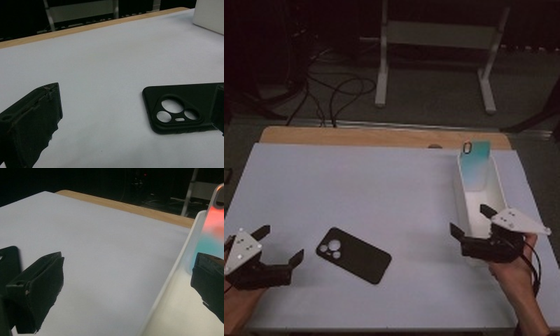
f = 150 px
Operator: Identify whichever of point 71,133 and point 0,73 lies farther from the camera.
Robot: point 0,73
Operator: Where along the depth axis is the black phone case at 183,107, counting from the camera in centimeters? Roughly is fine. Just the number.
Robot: 19
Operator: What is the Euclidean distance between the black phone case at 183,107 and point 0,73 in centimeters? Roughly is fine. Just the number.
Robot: 30
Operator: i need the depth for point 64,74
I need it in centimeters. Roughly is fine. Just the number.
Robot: 27
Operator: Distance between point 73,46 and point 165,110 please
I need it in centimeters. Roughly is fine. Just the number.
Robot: 25
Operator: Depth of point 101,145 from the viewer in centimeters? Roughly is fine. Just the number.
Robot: 17
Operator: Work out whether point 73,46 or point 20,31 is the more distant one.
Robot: point 20,31
